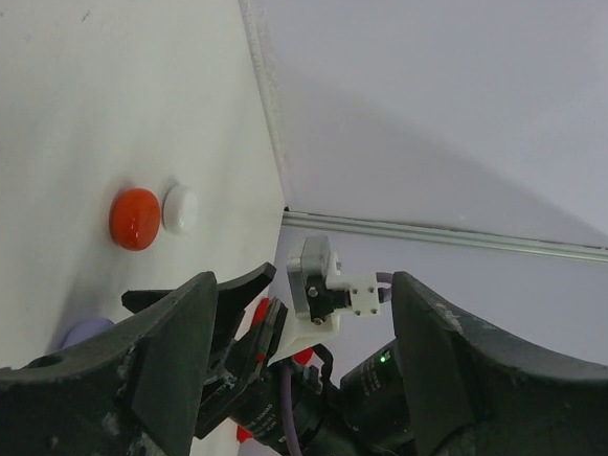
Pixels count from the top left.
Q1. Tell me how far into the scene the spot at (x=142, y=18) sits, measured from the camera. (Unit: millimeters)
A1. 309 mm.

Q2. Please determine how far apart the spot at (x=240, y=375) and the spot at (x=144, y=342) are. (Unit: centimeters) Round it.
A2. 14 cm.

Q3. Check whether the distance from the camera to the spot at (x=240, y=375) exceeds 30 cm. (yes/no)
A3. No.

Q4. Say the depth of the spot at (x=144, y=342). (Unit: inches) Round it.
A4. 3 in.

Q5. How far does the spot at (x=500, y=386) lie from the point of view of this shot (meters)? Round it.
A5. 0.07 m.

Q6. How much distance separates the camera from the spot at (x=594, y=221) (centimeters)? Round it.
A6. 88 cm.

